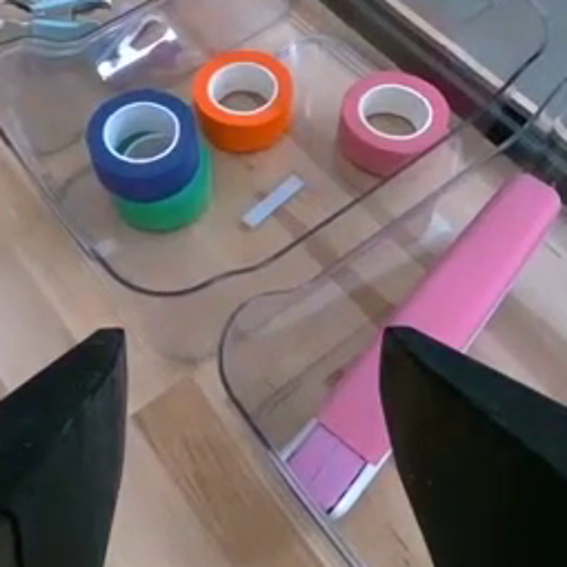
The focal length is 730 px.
Query: Reading the image from its top edge downward, does the pink stapler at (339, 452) come after the blue roll at (145, 138)?
[A] no [B] yes
Result: [B] yes
Query: Suppose a bug flipped the camera feed horizontally. Would the pink stapler then show up to the right or left of the blue roll at (145, 138)?
[A] left [B] right
Result: [A] left
Query: If the blue roll at (145, 138) is struck on the side facing away from the pink stapler, which way does it get knocked from the camera's view, left or right?
[A] right [B] left
Result: [A] right
